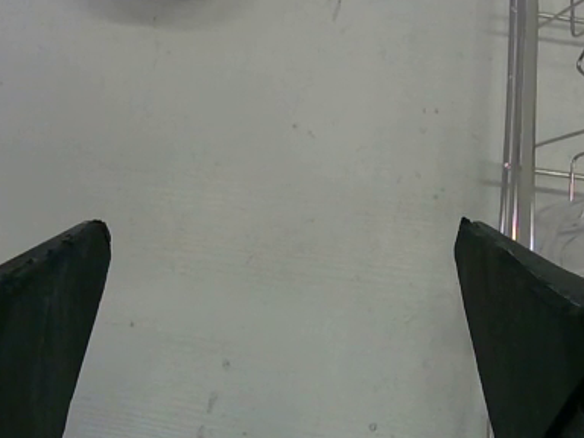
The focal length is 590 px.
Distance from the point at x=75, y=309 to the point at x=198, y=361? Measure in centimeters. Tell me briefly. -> Approximately 24.1 cm.
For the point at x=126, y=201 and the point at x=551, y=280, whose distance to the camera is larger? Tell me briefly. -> The more distant is the point at x=126, y=201.
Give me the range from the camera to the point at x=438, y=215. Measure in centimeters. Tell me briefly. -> Estimated at 37.6 cm.
